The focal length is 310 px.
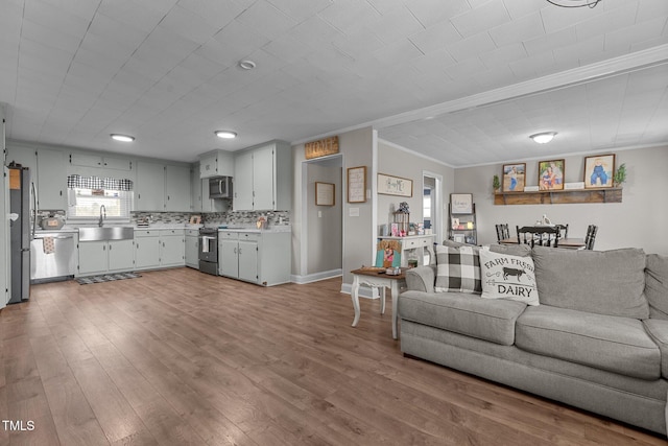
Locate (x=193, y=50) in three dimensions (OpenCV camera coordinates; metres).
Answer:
(-1.14, -1.40, 2.53)

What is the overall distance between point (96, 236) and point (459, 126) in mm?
6800

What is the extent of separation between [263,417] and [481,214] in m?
7.39

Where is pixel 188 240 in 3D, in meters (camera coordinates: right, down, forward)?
(-3.32, 0.41, 7.08)

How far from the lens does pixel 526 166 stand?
23.4 ft

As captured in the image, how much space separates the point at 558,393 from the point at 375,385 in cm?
108

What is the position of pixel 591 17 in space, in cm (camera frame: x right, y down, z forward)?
(175, -140, 211)

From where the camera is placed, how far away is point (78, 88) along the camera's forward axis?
10.7 feet

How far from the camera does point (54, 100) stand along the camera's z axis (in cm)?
360

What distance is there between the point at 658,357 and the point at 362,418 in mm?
1533

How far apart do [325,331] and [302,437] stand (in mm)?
1486

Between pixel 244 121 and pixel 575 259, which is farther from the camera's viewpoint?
pixel 244 121

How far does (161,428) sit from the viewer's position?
1.64 metres

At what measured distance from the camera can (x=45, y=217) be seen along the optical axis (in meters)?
5.80

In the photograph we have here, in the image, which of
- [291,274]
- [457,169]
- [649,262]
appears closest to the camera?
[649,262]

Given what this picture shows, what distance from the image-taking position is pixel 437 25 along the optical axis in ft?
7.23

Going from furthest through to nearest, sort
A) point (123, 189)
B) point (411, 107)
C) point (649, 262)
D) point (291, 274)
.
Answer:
point (123, 189) → point (291, 274) → point (411, 107) → point (649, 262)

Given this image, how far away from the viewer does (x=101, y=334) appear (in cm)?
299

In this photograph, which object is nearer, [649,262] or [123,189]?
[649,262]

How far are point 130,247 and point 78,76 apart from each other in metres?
4.23

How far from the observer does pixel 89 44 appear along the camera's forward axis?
2428 mm

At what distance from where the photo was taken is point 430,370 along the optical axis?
2289 mm
